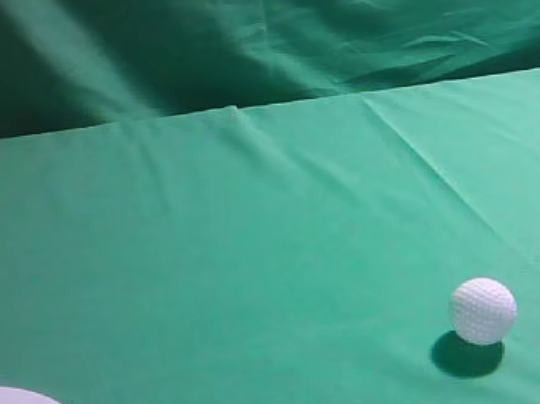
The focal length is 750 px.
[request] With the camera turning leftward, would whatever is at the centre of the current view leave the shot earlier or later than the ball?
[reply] later
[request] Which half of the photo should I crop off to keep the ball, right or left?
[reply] left
